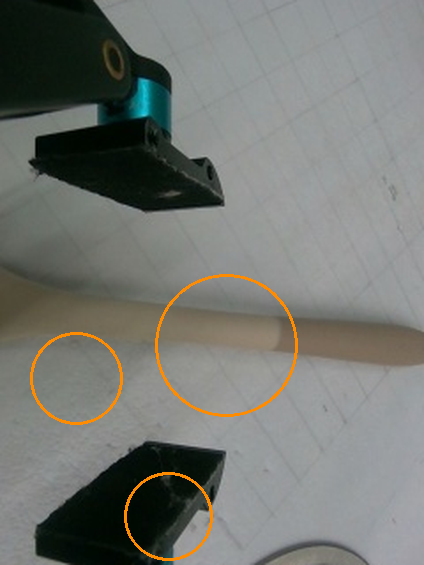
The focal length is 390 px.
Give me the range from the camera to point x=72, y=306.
13 centimetres
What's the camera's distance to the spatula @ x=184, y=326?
16 centimetres
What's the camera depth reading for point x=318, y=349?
19 centimetres
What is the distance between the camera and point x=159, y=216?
15 centimetres
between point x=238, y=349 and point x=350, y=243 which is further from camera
Point x=350, y=243
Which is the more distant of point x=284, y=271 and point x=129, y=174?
Point x=284, y=271
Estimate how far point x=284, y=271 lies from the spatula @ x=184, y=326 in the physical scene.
6 centimetres
